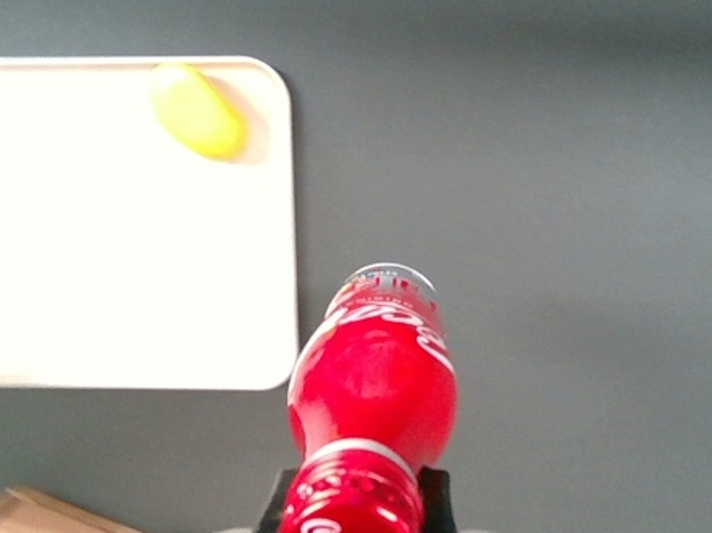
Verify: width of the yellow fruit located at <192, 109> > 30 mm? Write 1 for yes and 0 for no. 1
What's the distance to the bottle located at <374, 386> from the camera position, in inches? Estimated at 6.4 in.
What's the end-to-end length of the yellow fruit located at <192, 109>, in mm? Estimated 82 mm.
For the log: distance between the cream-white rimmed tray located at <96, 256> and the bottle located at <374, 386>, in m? I get 0.420 m.
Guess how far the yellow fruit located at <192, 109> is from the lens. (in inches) Close to 17.3 in.
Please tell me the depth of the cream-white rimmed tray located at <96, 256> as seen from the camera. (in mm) About 503 mm from the camera.
